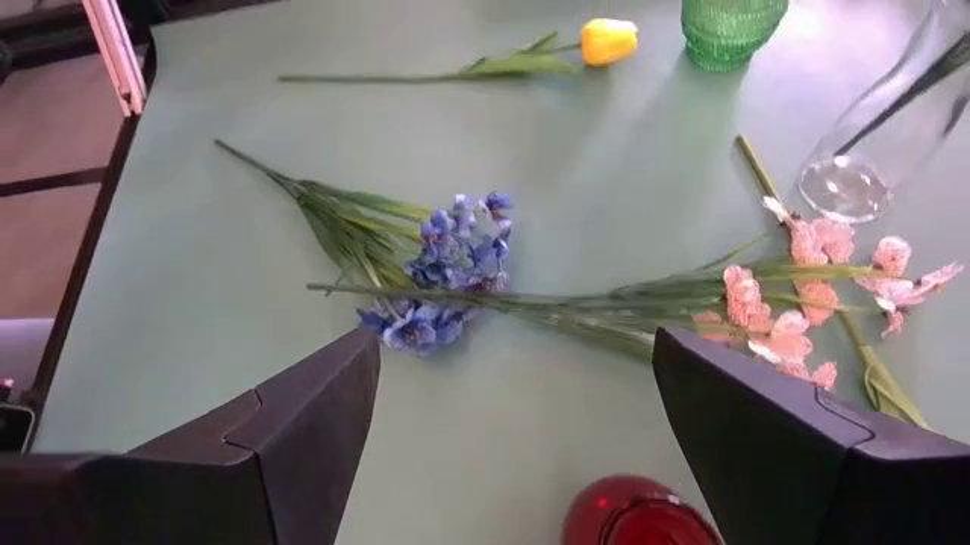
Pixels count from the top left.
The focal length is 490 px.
wrist-cam fingertip alignment to the red vase: Right 4.1 centimeters, then down 8.8 centimeters
wrist-cam fingertip alignment to the yellow tulip bud: Right 8.8 centimeters, then up 9.1 centimeters
the red vase camera distance: 17.6 centimeters
the yellow tulip bud forward distance from tips along the gripper's pointing direction: 33.6 centimeters
